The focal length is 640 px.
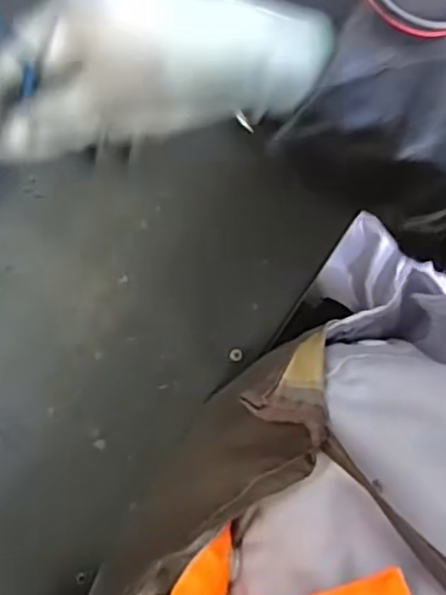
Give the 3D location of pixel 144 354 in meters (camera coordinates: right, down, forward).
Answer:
(-0.049, 0.034, 0.432)

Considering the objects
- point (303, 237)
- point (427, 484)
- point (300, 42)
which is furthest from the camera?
point (303, 237)

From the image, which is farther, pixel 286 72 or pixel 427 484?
pixel 286 72

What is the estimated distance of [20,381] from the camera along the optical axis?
436 mm

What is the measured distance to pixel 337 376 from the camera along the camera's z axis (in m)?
0.268

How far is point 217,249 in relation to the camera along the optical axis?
42.9 cm

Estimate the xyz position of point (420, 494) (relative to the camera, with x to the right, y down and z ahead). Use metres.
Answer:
(0.064, 0.061, 0.218)

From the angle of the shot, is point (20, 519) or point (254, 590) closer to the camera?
point (254, 590)

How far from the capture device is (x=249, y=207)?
42.2cm

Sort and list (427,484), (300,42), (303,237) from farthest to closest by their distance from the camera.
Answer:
(303,237) → (300,42) → (427,484)

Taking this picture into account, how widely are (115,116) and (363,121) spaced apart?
10.8 cm

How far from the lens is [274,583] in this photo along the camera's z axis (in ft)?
0.811

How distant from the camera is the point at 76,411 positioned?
435 millimetres

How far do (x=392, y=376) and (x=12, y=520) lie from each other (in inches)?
11.00

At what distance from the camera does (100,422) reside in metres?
0.437

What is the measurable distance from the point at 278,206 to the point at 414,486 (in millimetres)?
235

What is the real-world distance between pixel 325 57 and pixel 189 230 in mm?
196

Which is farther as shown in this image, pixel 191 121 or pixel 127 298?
pixel 127 298

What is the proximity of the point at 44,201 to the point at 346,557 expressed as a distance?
0.288m

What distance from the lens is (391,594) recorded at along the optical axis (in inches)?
7.99

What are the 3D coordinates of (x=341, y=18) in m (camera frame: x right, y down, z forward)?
(0.081, -0.190, 0.407)

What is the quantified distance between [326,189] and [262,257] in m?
0.062

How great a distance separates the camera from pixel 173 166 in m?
0.416
